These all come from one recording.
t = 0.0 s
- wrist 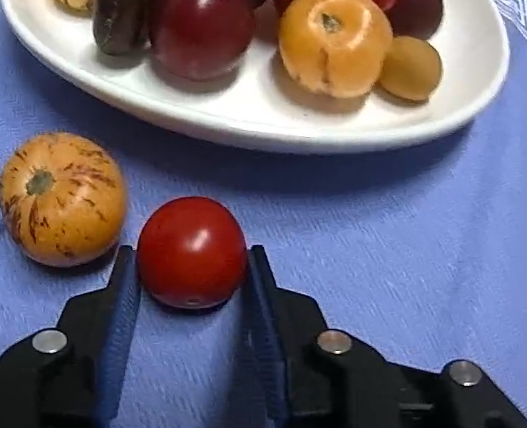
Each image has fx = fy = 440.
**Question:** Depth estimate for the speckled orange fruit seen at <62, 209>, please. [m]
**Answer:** Roughly 0.106 meters.

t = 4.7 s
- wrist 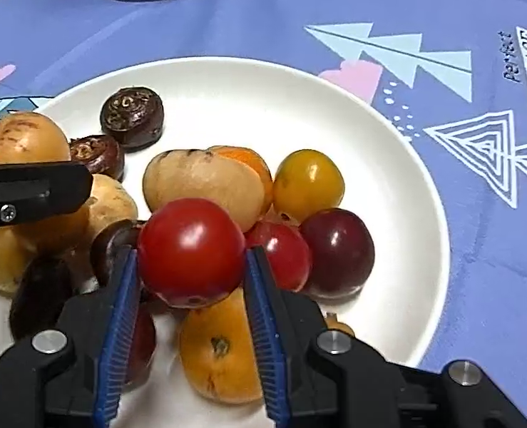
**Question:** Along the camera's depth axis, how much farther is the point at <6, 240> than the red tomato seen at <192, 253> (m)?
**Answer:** Approximately 0.069 meters.

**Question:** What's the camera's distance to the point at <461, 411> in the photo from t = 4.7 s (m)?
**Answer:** Maybe 0.065 meters.

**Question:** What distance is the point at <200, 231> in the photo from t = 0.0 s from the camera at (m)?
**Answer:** It's roughly 0.111 meters from the lens.

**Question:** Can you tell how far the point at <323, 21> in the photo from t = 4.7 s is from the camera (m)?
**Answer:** 0.398 meters, roughly.

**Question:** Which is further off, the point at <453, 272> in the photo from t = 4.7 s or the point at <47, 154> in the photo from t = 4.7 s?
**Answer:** The point at <453, 272> in the photo from t = 4.7 s.

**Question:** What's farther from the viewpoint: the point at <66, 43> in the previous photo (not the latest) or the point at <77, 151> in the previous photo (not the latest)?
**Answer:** My answer is the point at <66, 43> in the previous photo (not the latest).

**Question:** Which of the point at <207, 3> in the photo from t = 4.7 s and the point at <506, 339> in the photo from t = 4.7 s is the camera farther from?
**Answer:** The point at <207, 3> in the photo from t = 4.7 s is further.

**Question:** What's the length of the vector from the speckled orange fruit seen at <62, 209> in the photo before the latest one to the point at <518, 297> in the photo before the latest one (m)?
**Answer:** I'd say 0.163 meters.

